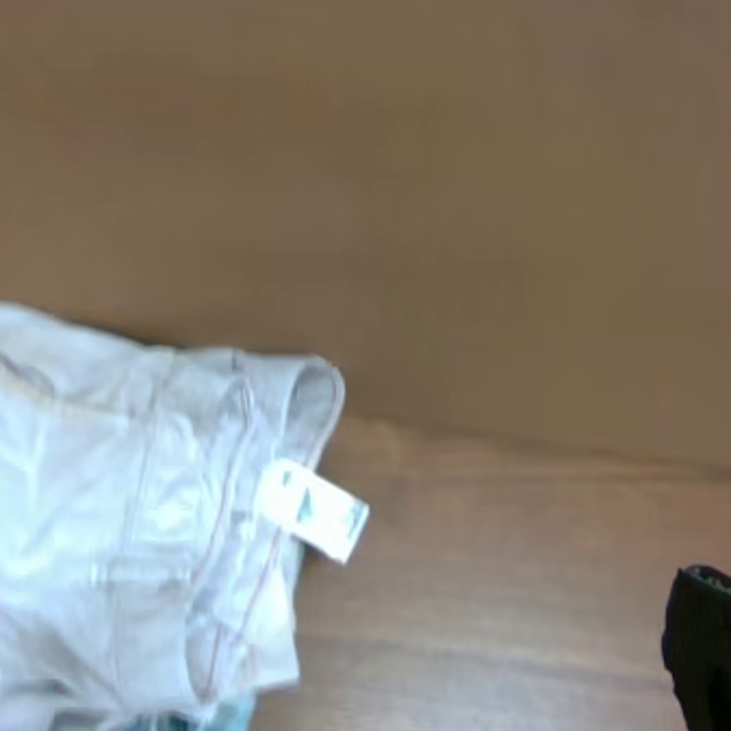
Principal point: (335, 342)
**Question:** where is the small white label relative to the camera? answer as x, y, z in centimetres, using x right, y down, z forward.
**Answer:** (-1.5, 10.3, 44.3)

